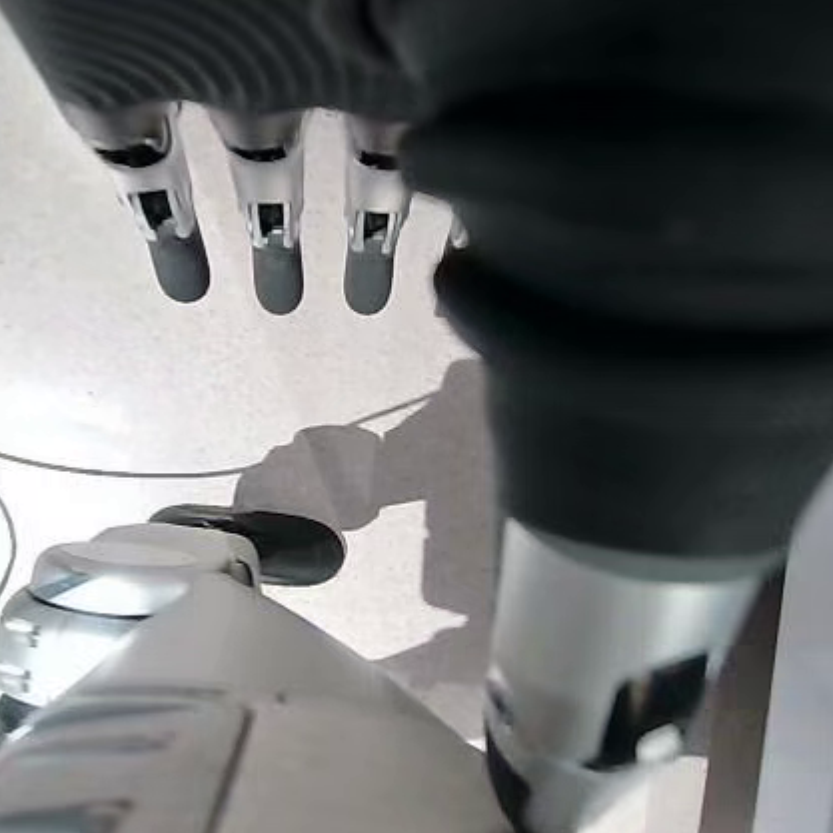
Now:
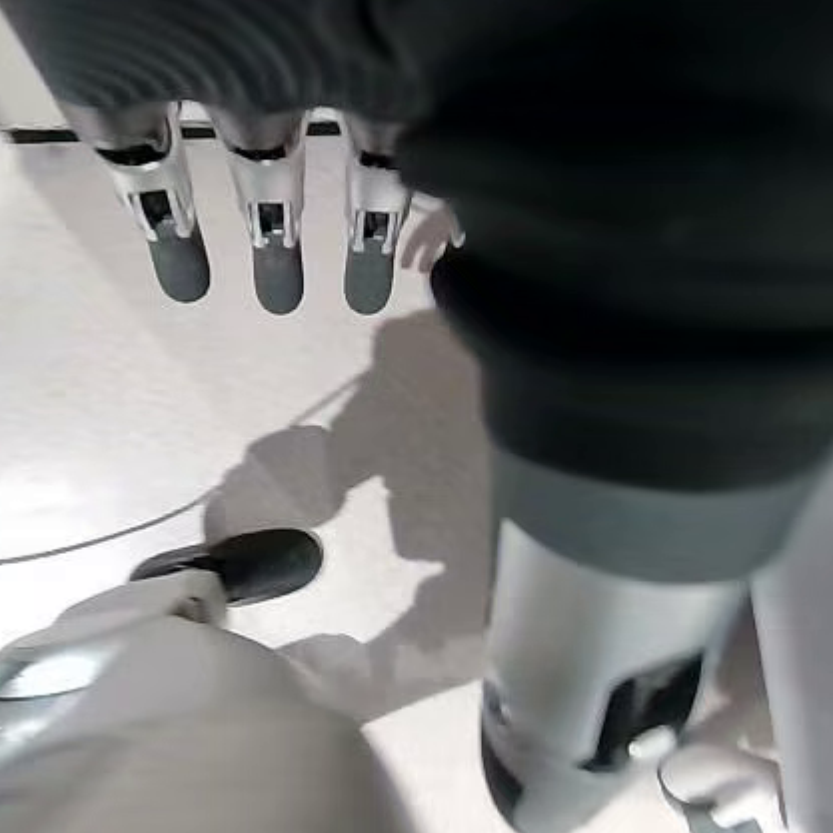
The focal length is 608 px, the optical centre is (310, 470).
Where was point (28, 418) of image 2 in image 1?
[105, 335]
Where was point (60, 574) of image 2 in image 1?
[87, 494]
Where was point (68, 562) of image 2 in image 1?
[98, 484]
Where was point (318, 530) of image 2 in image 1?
[346, 533]
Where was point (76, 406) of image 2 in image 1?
[153, 338]
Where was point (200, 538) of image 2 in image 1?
[230, 503]
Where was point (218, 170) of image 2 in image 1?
hidden
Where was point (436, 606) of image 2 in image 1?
[436, 643]
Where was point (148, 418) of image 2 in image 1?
[217, 371]
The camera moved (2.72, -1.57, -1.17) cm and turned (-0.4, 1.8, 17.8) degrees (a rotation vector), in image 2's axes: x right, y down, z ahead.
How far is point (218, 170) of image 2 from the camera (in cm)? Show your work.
Same point in image 1: hidden, so can't triangulate
Depth by eye ≈ 68.5 cm
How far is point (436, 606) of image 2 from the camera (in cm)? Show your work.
Same point in image 1: (436, 643)
Lens distortion: small
With the camera's turn undone = (436, 643) rotated by (0.4, -1.8, -17.8) degrees = (462, 594)
Shift in x = 462 - 436 = 26 px
Pixels from centre = 462 - 310 = 152 px
Depth = (focal length * move right - pixels from centre * move ahead) / shift = (608 * 2.72 - 152 * (-1.17)) / 26 = (1653.76 - (-177.84)) / 26 = 1831.6 / 26 = 70.4 cm
